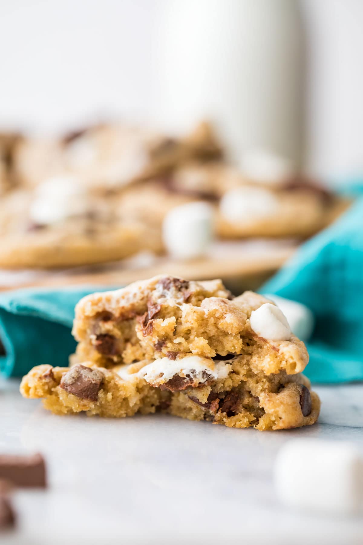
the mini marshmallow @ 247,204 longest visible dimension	0.023 m.
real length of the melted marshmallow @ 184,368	0.024 m.
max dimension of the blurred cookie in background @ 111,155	0.090 m.
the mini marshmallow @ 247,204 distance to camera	0.372 m.
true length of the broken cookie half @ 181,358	0.072 m.
